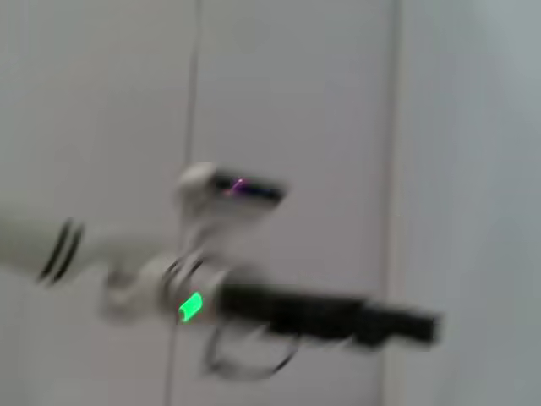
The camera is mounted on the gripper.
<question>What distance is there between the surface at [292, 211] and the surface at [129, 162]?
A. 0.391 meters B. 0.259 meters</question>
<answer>B. 0.259 meters</answer>
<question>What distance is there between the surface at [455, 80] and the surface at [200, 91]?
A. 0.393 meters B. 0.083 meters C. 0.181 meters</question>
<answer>A. 0.393 meters</answer>
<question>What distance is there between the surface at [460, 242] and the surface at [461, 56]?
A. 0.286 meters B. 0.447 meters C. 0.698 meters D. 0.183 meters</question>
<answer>A. 0.286 meters</answer>
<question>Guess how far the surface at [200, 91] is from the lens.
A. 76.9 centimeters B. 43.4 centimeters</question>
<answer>A. 76.9 centimeters</answer>
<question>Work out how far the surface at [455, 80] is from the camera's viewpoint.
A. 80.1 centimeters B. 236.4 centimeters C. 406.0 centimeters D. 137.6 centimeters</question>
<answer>A. 80.1 centimeters</answer>
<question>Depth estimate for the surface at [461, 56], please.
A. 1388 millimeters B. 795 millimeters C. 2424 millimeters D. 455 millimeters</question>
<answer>B. 795 millimeters</answer>
